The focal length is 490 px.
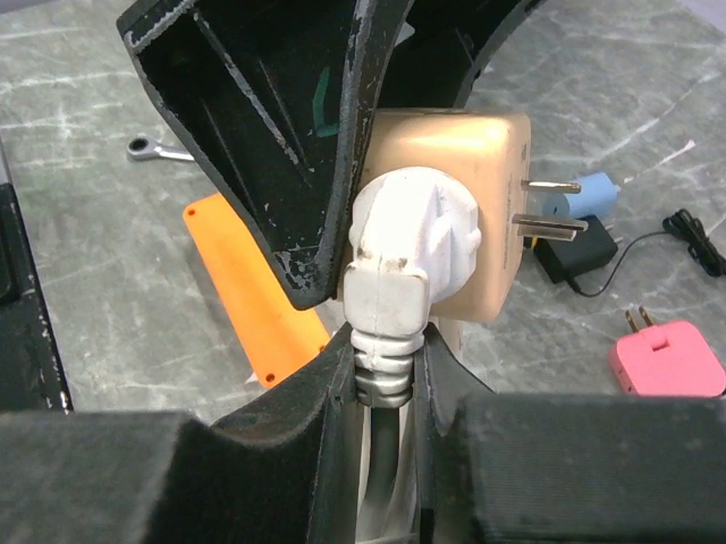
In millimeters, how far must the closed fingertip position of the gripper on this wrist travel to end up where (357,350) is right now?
36

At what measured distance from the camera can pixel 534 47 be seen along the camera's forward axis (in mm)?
500

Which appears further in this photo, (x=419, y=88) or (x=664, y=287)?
(x=664, y=287)

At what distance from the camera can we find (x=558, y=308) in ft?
1.153

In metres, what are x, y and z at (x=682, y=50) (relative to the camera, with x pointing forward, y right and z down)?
(0.491, 0.342, -0.238)

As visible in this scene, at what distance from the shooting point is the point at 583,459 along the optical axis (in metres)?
0.031

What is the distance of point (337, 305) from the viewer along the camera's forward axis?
362 mm

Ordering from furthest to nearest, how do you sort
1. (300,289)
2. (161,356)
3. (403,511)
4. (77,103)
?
1. (77,103)
2. (161,356)
3. (300,289)
4. (403,511)

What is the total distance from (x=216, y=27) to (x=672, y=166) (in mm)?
428

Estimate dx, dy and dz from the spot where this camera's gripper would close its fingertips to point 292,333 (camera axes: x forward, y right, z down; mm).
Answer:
(180, -55, 22)

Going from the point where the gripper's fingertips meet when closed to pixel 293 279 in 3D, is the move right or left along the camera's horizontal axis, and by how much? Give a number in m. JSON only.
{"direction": "left", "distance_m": 0.029}

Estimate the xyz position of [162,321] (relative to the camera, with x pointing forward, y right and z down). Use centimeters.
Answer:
(36.5, -14.1, 3.5)

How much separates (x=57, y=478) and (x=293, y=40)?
0.118 m

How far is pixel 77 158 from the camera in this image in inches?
17.62

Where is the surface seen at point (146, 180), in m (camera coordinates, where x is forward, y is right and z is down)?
(0.431, -0.180, -0.077)

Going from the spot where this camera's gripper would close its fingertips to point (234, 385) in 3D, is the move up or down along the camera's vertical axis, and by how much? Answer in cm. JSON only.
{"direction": "down", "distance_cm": 5.8}

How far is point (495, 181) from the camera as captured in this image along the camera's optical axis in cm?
11.8

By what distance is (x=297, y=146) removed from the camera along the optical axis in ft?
0.435

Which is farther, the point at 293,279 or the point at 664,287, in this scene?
the point at 664,287

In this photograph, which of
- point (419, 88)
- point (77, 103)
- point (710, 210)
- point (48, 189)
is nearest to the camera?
point (419, 88)

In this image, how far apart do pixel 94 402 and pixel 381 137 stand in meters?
0.303

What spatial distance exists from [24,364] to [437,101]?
1.092 ft

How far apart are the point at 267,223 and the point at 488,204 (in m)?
0.062

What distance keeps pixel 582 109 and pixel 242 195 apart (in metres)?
0.419

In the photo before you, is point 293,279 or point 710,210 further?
point 710,210

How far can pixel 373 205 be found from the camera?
4.50 inches

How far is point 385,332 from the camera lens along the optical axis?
109 millimetres
